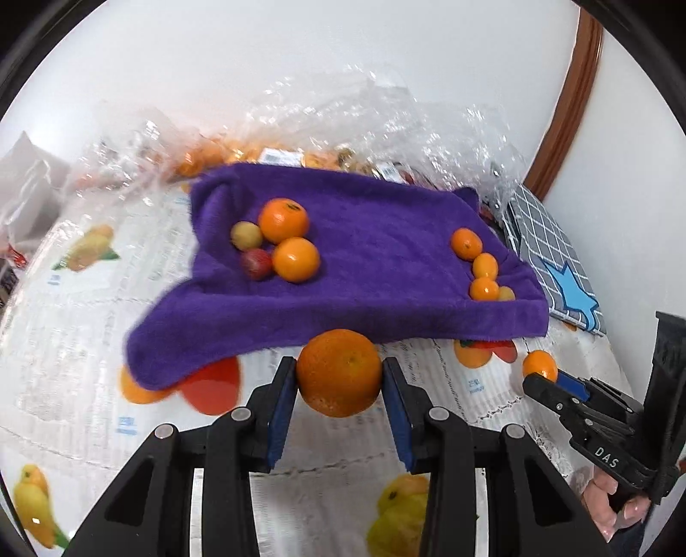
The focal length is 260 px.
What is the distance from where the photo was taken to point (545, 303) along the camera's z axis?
8.76 inches

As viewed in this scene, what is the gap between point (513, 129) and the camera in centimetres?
43.0

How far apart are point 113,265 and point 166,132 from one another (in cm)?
18.9

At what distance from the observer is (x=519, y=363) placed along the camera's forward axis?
207mm

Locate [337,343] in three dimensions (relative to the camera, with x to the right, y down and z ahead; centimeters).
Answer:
(0.0, 2.0, 10.9)

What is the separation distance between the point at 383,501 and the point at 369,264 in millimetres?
192

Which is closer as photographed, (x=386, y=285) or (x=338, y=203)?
(x=386, y=285)

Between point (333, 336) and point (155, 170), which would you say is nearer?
point (333, 336)

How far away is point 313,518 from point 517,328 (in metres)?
0.233

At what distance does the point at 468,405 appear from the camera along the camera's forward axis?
168mm

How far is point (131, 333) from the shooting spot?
116mm

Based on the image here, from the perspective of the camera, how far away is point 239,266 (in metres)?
0.184

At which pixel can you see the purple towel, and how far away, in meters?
(364, 239), 0.264 meters

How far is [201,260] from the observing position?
0.152 m

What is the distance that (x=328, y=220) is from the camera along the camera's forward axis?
0.273 m

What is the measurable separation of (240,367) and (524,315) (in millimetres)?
250

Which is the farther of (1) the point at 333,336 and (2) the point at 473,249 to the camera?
(2) the point at 473,249

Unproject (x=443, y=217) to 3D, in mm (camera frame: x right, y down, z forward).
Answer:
(150, -113, 344)
